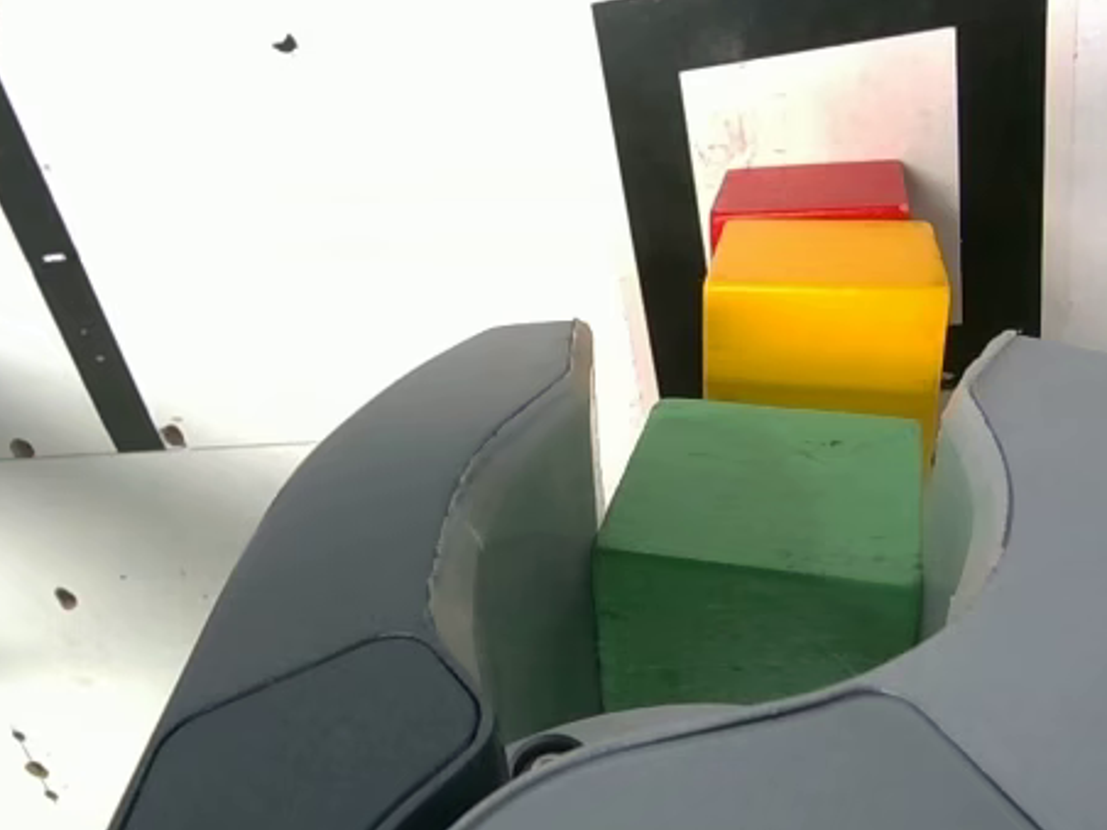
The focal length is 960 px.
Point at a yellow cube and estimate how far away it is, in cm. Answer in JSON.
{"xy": [826, 309], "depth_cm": 16.1}
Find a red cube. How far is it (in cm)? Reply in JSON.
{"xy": [843, 187], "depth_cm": 20.5}
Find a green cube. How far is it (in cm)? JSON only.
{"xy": [804, 576], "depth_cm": 11.0}
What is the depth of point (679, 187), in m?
0.237
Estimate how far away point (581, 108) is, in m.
0.233
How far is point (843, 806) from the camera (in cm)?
5.6
